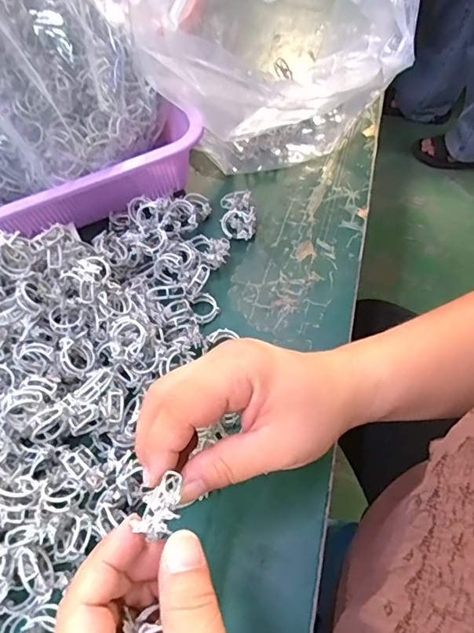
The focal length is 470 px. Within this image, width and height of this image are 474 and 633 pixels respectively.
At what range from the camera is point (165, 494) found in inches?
7.92

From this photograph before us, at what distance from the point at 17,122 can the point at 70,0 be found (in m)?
0.104

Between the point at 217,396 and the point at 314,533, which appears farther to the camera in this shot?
the point at 314,533

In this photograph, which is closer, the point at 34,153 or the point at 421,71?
the point at 34,153

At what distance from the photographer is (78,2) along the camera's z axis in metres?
0.372

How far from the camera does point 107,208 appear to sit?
0.432 meters

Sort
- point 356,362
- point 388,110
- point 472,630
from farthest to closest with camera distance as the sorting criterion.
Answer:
point 388,110
point 356,362
point 472,630

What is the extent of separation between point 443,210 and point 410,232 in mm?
127

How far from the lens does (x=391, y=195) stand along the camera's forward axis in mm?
1353

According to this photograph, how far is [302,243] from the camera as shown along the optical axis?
0.410m

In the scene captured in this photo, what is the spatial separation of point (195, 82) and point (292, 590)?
1.075 feet

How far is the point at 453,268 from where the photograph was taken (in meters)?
1.228

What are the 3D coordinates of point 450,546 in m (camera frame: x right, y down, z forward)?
(0.089, 0.096, 0.196)

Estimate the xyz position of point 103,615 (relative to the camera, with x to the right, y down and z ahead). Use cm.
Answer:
(-5.1, 11.3, 17.7)

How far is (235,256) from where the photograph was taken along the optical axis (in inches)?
16.38

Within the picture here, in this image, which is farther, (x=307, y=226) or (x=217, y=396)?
(x=307, y=226)

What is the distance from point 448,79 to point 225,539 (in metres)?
1.325

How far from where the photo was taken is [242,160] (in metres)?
0.468

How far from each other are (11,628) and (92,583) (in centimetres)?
15.9

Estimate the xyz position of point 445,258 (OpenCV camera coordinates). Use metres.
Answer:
(0.556, -0.154, 1.244)

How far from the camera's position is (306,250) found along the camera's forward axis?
40.6 centimetres

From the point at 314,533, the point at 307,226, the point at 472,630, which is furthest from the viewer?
the point at 307,226

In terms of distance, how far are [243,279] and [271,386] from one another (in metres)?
0.191
